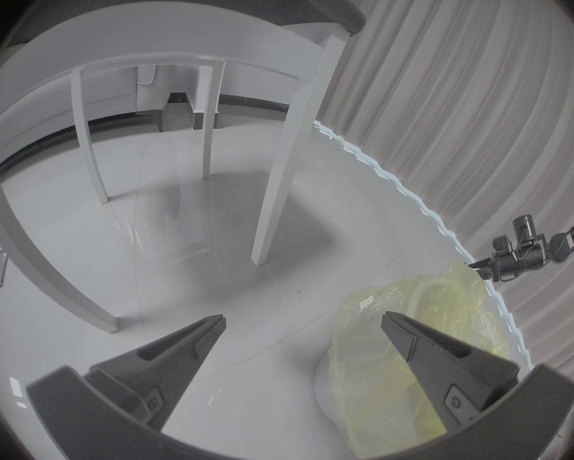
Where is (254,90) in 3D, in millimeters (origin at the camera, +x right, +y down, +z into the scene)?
(-328, -1313, 1351)

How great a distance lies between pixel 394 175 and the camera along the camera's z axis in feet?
3.859

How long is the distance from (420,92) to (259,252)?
1.510m

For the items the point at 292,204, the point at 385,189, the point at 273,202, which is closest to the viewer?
the point at 273,202

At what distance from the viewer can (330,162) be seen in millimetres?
983

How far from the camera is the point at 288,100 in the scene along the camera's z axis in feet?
5.224

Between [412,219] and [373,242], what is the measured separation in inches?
19.48

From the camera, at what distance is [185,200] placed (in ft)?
1.508

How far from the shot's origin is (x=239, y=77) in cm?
119.7

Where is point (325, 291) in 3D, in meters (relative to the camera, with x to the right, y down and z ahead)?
(0.090, 0.148, 0.392)

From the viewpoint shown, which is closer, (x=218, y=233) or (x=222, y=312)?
(x=222, y=312)

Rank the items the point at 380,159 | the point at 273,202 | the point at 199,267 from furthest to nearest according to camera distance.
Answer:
the point at 380,159 > the point at 199,267 > the point at 273,202

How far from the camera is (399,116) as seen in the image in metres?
1.005

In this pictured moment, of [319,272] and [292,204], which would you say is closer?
[319,272]

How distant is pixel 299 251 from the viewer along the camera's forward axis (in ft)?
1.492

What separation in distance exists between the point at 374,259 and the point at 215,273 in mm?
467

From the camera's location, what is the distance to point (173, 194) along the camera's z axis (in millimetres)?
461

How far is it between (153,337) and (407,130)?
159.4 cm

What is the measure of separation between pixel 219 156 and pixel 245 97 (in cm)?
117.6

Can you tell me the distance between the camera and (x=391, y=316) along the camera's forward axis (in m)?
0.080

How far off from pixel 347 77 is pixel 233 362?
1.992 meters

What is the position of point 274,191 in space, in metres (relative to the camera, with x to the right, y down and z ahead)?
(-0.018, -0.057, 0.250)

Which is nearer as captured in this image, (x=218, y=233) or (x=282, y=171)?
(x=282, y=171)
